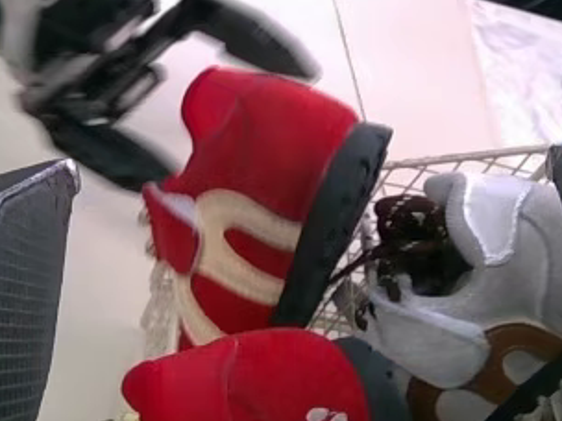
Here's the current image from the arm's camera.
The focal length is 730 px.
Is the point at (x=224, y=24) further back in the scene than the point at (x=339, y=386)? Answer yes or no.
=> yes
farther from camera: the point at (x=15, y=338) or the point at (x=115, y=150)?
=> the point at (x=115, y=150)
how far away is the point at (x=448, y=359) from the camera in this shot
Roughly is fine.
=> ~228 mm
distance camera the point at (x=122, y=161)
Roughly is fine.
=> ~287 mm
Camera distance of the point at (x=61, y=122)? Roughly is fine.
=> ~298 mm
